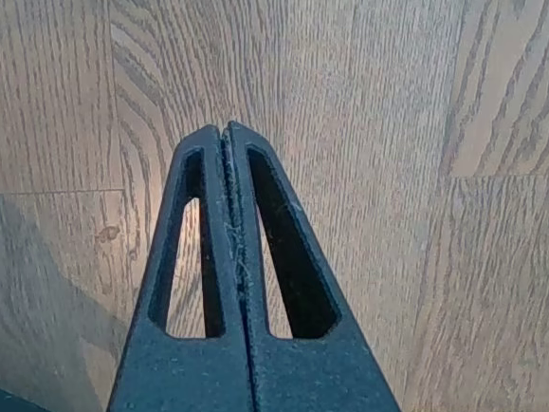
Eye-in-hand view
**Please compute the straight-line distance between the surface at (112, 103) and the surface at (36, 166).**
Looks like 8.0 cm.

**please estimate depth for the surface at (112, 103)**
It's roughly 43.7 cm from the lens.

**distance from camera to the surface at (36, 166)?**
I'd say 45.1 cm.

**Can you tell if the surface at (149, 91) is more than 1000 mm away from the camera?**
No

